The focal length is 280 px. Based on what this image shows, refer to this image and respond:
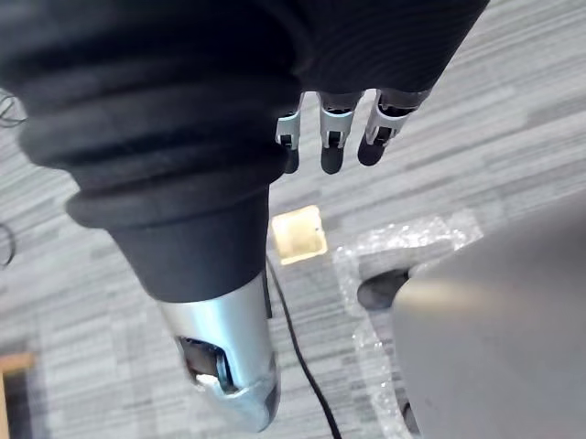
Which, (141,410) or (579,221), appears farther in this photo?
(141,410)

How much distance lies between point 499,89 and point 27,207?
1445 millimetres

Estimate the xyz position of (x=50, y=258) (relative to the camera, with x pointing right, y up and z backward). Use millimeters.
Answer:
(-761, -95, -885)

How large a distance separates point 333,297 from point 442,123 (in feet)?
1.461

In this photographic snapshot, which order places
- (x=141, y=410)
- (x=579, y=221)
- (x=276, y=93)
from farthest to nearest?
(x=141, y=410) → (x=579, y=221) → (x=276, y=93)

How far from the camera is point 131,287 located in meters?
0.766

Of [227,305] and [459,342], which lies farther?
[459,342]

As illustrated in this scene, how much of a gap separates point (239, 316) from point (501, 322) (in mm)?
94

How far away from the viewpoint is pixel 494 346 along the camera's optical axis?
9.8 centimetres

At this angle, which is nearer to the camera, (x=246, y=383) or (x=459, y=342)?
(x=246, y=383)

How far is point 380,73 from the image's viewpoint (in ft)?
0.247

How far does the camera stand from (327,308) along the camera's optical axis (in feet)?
1.987

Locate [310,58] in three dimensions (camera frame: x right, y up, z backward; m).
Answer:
(0.005, 0.038, -0.061)

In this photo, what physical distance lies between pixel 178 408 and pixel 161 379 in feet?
0.267

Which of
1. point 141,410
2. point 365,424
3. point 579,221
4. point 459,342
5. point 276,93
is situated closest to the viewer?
point 276,93

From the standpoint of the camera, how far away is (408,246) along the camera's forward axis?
0.566m

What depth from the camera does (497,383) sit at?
97 millimetres

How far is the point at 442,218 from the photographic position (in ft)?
1.844

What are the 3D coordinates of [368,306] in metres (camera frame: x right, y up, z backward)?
(0.171, -0.161, -0.572)

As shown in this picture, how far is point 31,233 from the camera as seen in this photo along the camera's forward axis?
0.938m

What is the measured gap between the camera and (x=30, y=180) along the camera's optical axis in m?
0.999

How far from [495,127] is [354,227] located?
0.353 metres

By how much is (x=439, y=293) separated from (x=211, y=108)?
96 millimetres
